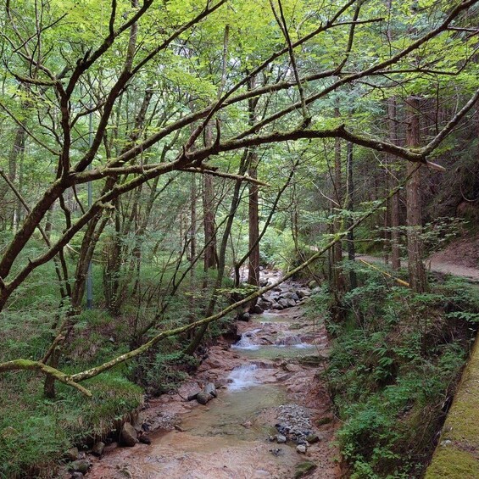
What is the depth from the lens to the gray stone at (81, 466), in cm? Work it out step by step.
Edges: (68, 466), (90, 466)
Real size across the line of sight ≈ 33.8 cm
Size in the image = 90 − 68 = 22 px
Focal length ≈ 370 px
Depth = focal length × real size ÷ size in the image = 370 × 33.8 ÷ 22 = 568.5 cm
